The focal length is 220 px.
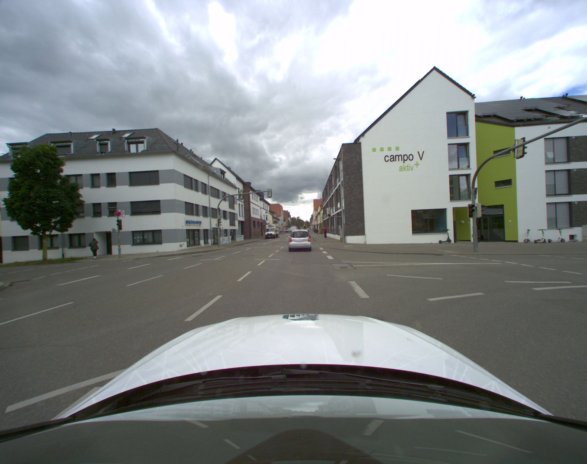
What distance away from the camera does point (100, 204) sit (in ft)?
67.9

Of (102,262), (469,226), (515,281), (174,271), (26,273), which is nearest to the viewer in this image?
(515,281)

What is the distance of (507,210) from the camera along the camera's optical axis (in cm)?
2057

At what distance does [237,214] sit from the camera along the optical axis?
3883 centimetres

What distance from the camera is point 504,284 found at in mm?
5626

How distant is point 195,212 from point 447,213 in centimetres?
2560

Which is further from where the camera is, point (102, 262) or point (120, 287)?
point (102, 262)

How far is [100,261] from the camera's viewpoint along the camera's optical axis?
54.3 feet

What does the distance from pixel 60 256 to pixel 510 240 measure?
139ft

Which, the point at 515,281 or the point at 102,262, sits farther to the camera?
the point at 102,262

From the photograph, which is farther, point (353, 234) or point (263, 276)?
point (353, 234)

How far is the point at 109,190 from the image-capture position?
2062 centimetres

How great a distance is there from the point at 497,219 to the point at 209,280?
3062 centimetres

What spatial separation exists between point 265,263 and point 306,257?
2567 millimetres

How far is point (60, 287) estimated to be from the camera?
7.46 m

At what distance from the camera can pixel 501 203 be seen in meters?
20.9

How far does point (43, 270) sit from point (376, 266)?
708 inches

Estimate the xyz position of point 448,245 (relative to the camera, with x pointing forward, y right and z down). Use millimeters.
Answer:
(17027, 11713, 1162)

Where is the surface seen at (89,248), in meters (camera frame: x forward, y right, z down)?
(20.67, -19.55, 1.69)

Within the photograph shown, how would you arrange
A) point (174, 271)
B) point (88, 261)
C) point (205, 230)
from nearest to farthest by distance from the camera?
point (174, 271) < point (88, 261) < point (205, 230)

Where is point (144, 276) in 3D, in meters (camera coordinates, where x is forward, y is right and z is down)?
(8.23, -5.75, 1.71)

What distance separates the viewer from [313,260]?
10.6 meters

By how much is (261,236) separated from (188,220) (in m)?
30.1
